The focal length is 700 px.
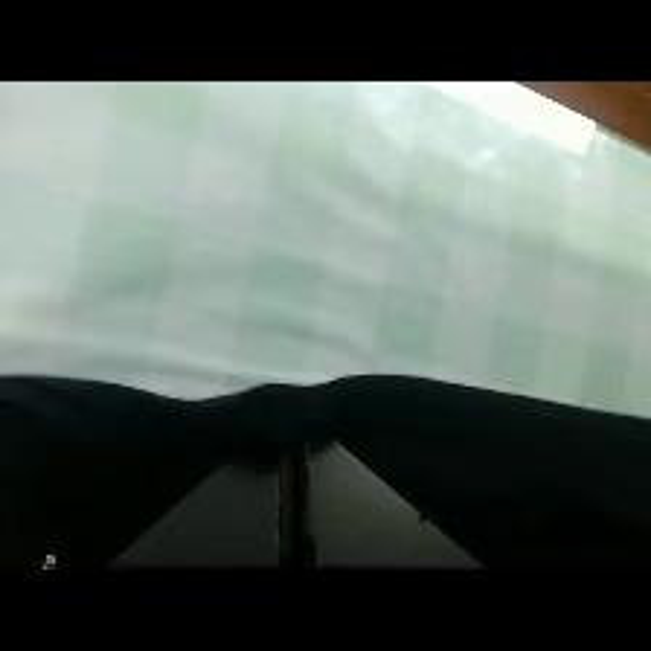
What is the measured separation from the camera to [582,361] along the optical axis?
428 mm

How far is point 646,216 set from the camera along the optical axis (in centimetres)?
45.5

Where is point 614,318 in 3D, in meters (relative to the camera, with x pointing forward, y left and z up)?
(0.441, -0.197, 0.012)

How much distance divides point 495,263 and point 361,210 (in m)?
0.09

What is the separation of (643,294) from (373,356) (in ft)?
0.69

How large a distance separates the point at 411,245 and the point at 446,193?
0.125 feet

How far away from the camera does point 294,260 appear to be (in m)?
0.34

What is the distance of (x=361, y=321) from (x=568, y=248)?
0.501 ft

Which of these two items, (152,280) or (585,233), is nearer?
(152,280)

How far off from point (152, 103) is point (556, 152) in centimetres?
24.5

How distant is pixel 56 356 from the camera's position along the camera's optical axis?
0.29 m

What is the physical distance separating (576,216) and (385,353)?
0.532 feet

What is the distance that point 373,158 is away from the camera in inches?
14.31

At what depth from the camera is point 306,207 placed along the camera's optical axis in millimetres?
346

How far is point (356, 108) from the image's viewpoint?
35.9 cm

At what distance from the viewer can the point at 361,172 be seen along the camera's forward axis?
0.36m

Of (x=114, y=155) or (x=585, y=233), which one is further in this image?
(x=585, y=233)

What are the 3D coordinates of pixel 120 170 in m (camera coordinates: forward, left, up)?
(0.307, 0.080, 0.074)

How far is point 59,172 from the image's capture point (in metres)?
0.30

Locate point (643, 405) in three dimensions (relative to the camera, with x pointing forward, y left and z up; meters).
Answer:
(0.452, -0.220, -0.045)

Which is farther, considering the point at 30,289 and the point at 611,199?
the point at 611,199
